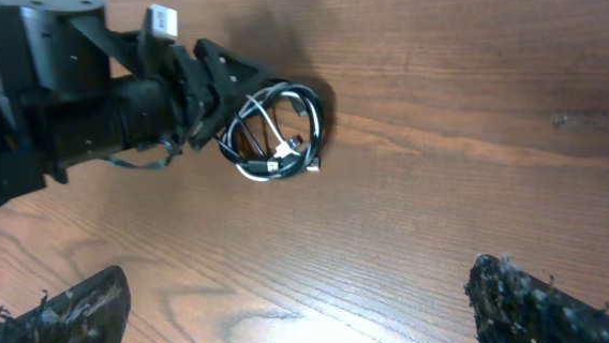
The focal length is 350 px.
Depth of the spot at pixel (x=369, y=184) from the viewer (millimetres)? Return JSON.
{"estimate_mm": 345}
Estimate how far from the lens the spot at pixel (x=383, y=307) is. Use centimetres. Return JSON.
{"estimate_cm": 31.9}
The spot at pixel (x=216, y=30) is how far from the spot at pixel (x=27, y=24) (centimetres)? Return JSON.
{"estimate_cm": 29.9}
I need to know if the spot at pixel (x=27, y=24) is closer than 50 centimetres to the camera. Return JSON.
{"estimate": true}
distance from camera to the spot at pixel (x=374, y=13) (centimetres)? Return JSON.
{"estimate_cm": 37.8}
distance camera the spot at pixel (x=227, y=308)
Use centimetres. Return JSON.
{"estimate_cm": 38.0}
